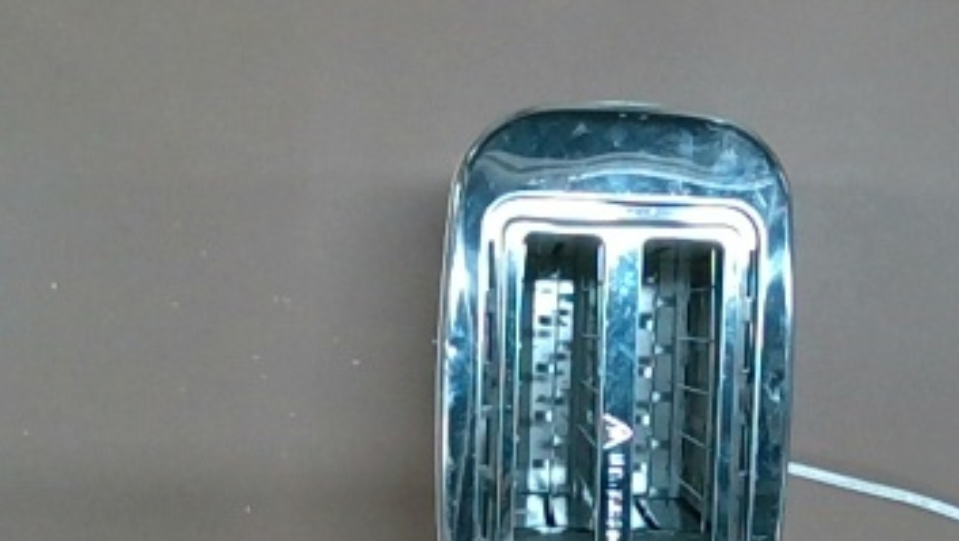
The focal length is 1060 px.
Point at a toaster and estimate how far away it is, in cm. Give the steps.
Position in the image: (615, 395)
Edge pixels: (438, 387), (789, 387)
Apparent size = 789 - 438 = 351 px
Real size: about 15.3 cm
Distance = focal length * real size / apparent size = 1060 * 15.3 / 351 = 46.2 cm
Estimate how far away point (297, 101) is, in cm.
61.5
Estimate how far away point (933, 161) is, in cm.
64.1
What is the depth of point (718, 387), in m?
0.464
